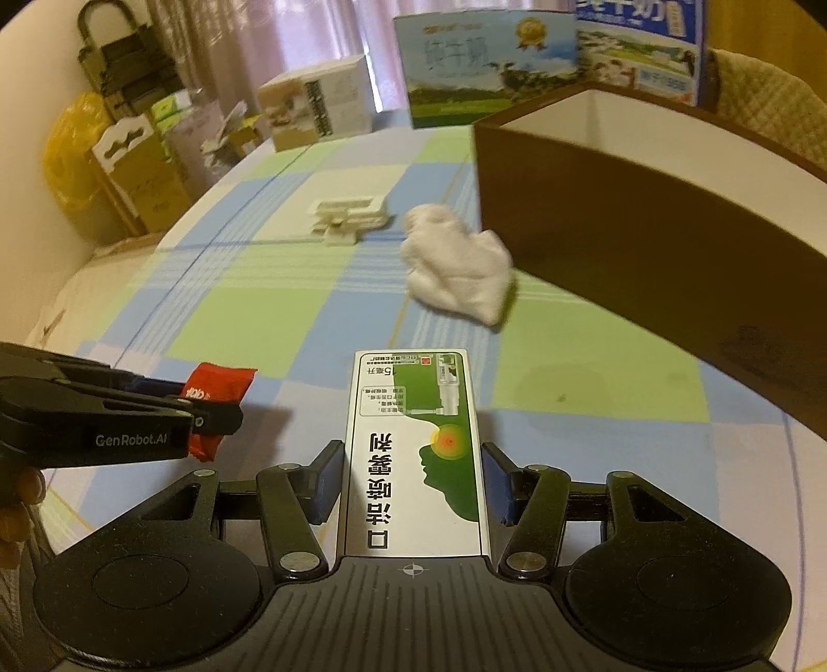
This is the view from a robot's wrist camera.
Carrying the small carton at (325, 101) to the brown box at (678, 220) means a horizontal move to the right in the frame.
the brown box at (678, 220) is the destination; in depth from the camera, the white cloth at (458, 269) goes closer
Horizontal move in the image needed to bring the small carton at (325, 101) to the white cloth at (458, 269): right.
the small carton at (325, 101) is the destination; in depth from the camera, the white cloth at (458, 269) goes farther
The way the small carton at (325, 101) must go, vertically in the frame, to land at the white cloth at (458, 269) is down.
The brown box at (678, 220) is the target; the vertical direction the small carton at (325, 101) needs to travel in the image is down.
